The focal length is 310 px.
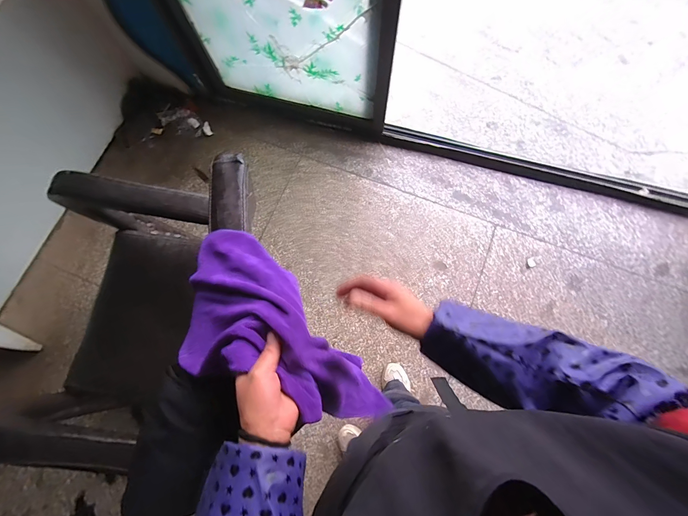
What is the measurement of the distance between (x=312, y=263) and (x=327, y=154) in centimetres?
52.9

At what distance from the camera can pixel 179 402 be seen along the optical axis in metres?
0.41

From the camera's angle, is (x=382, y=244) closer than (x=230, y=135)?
Yes

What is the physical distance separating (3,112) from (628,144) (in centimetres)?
250.3

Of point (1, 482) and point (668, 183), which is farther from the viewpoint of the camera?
point (668, 183)

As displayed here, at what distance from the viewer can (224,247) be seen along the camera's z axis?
45.5cm

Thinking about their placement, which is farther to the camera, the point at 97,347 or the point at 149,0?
the point at 149,0

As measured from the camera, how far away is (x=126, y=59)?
1.43 meters

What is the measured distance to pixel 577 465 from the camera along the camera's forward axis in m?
0.21

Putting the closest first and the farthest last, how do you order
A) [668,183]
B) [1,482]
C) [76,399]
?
[76,399] < [1,482] < [668,183]

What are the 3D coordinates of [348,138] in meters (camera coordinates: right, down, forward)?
(0.022, -0.565, 1.471)

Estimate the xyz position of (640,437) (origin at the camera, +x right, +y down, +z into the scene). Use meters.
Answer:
(0.194, 0.118, 0.204)

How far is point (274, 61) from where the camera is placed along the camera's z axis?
1.25 meters

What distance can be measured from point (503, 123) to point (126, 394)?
1.78 metres

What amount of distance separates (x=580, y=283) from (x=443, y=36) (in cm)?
143.4

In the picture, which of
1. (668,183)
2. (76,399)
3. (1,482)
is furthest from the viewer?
(668,183)

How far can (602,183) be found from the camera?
134.5 cm

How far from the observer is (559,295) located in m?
1.26

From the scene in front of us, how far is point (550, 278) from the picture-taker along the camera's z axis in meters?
1.28

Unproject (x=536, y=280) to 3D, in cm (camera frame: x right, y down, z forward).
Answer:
(78.9, 9.5, 127.4)

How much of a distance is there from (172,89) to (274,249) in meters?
0.97

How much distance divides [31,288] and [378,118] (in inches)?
64.97

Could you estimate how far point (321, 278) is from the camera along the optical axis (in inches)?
51.08
